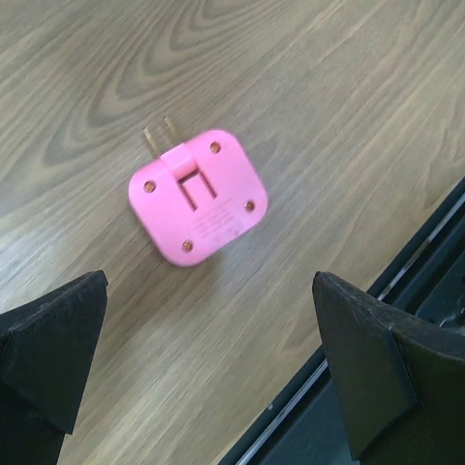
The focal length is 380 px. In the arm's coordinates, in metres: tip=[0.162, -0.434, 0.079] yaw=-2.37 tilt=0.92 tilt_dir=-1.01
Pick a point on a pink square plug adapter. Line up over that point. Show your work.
Pink square plug adapter: at (200, 197)
Going straight down, the gripper lands at: (182, 267)
Offset right in the picture: about 0.006 m
Offset up in the picture: about 0.038 m
Picture right, in the arm's axes = (cos(yaw), sin(yaw)) = (cos(-2.37), sin(-2.37)) = (-0.717, -0.697)
Picture up, in the arm's axes = (-sin(yaw), cos(yaw)) = (0.697, -0.717)
Move = offset right * picture right + offset up * picture up = 0.006 * (-0.717, -0.697) + 0.038 * (0.697, -0.717) = (0.022, -0.031) m
Target = tip + move = (0.162, -0.434) + (0.022, -0.031) = (0.184, -0.465) m
Distance to move = sqrt(0.022^2 + (-0.031)^2) = 0.038 m
Lined up before the move (within 0.02 m)? 0.038 >= 0.02, so no
